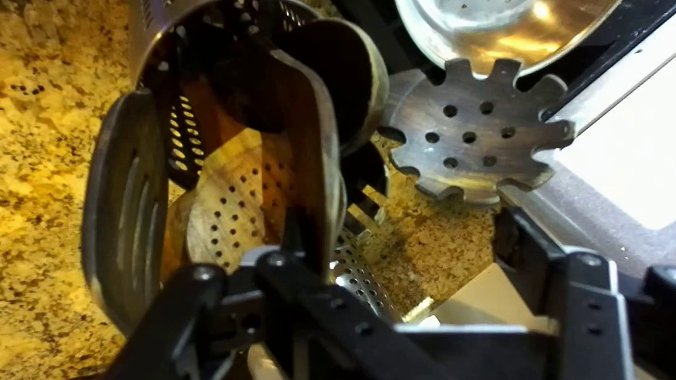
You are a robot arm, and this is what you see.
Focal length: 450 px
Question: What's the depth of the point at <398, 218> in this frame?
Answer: 59.5 cm or so.

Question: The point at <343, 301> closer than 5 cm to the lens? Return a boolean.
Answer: false

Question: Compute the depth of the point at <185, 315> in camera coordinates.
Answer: Around 9.4 cm.

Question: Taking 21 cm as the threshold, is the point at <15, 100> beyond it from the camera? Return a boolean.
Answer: true

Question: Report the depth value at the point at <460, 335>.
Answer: About 9.5 cm from the camera.

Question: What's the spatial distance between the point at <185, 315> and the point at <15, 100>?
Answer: Around 35.6 cm.

